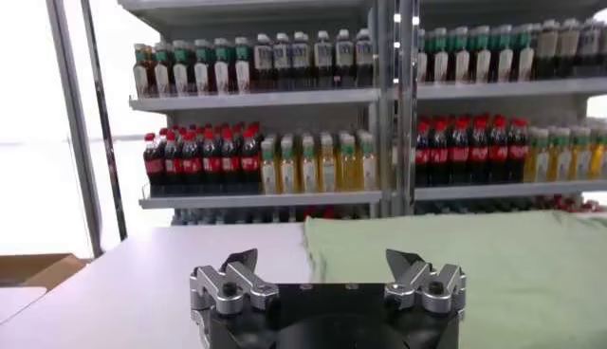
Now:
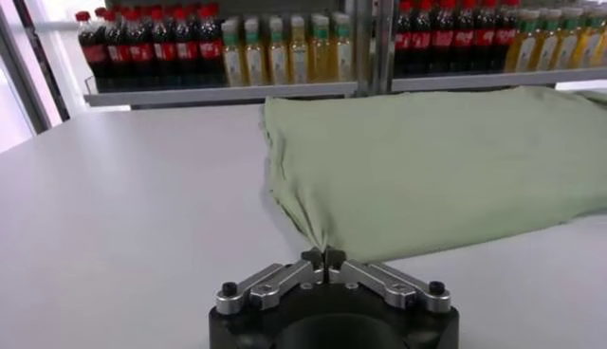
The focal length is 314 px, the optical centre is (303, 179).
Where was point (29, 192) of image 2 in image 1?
[100, 309]
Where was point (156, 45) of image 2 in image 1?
[204, 159]
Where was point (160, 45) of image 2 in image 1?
[208, 159]
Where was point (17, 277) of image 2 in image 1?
out of view
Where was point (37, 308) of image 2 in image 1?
out of view
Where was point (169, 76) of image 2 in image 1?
[212, 184]
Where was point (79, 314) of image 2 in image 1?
out of view
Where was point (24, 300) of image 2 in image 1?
out of view
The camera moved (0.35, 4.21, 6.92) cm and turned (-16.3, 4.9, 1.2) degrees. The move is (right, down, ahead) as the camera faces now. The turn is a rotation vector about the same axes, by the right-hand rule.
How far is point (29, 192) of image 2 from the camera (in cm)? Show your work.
Same point in image 1: (100, 309)
Lens distortion: small
Without the rotation = (100, 309) rotated by (16.3, -4.9, -1.2) degrees = (79, 222)
Disparity in x = 79 - 29 = 50 px
Pixels from centre = 79 - 303 = -224 px
Depth = (focal length * move right - pixels from centre * move ahead) / disparity = (314 * 0.35 - (-224) * 6.92) / 50 = (109.9 - (-1550.08)) / 50 = 1659.98 / 50 = 33.2 cm
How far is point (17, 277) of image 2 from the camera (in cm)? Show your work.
Same point in image 1: out of view, so can't triangulate
Depth: about 23.0 cm
